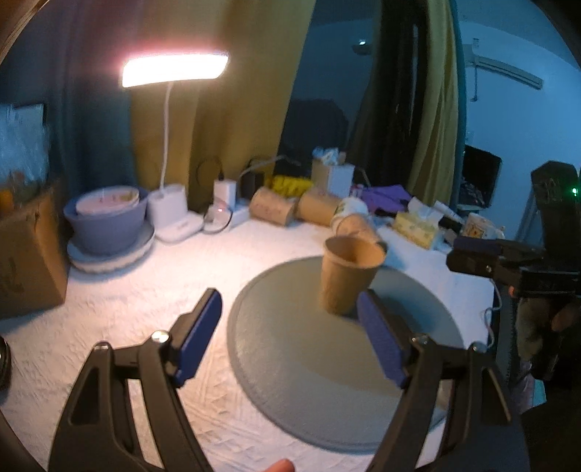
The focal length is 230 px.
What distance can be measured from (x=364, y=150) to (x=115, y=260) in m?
1.30

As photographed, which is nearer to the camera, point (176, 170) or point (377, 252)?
point (377, 252)

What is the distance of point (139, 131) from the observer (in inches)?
11.66

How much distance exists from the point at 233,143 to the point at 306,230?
0.821 feet

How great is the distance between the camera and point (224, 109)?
403mm

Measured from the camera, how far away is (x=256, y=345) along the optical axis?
0.21 metres

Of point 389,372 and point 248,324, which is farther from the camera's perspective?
point 248,324

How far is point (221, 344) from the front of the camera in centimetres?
20.2

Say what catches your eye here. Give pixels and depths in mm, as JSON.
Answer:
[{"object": "mat", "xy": [326, 372], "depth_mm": 187}]

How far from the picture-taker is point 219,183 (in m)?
0.44

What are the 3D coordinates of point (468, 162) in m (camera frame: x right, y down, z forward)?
(1.507, -0.616, 1.373)

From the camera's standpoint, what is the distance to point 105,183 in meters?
0.31

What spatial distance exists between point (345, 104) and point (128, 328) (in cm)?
111.1

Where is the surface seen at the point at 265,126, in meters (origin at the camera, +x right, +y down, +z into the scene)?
(-0.058, -0.253, 0.474)

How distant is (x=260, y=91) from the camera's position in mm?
410

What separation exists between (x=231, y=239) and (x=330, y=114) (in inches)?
29.74

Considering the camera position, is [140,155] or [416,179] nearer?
[140,155]

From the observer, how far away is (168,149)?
349mm
